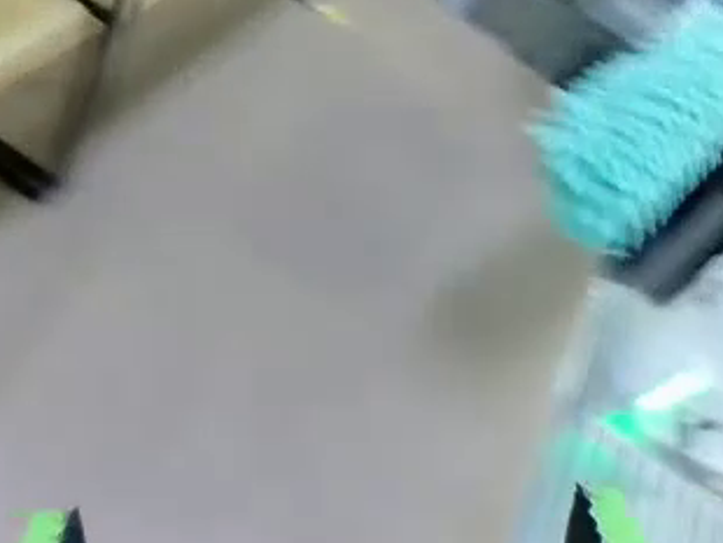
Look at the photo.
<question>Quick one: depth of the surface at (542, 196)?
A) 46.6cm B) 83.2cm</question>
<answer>B</answer>
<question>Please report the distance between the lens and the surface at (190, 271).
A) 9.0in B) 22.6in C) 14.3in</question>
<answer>B</answer>
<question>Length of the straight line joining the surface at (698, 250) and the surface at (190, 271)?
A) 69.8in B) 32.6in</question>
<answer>A</answer>
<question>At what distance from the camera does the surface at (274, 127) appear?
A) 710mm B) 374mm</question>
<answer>A</answer>
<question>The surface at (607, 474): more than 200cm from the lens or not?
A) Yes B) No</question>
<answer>B</answer>
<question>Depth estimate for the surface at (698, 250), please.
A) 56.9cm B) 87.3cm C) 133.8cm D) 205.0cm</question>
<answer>D</answer>
